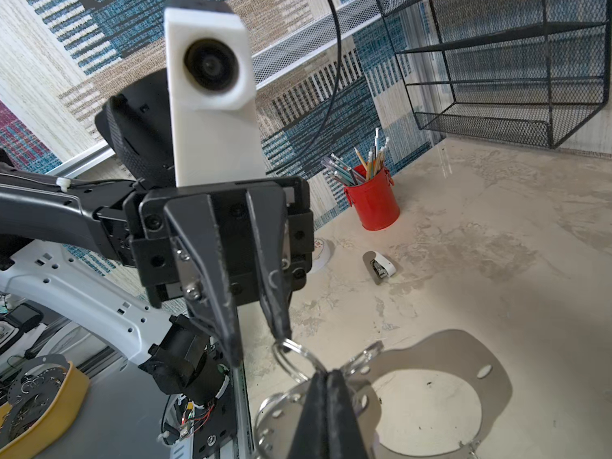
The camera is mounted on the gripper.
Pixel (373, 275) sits 487mm from the camera.
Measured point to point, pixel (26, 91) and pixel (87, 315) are 428mm apart.
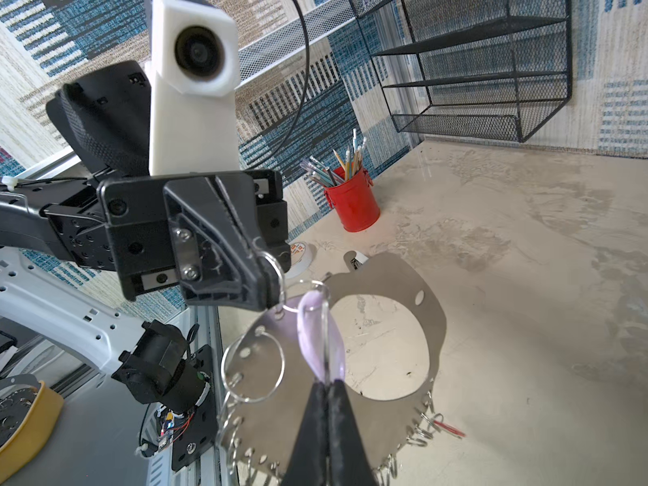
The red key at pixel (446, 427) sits 283mm from the camera.
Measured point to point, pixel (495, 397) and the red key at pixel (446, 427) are 59mm apart.
